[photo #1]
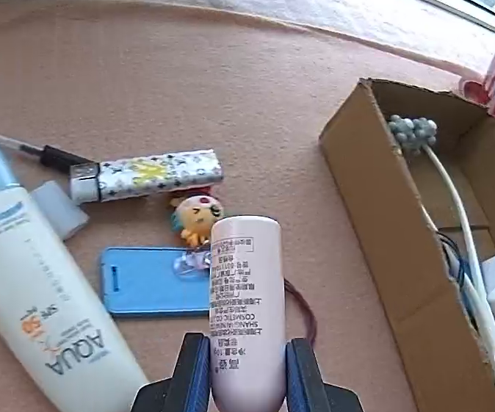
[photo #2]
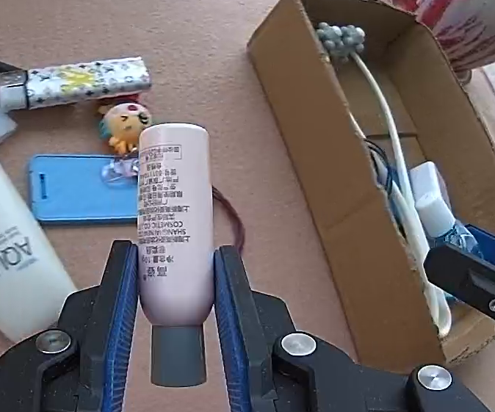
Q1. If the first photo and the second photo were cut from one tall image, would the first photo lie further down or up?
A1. up

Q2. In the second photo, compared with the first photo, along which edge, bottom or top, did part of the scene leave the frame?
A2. top

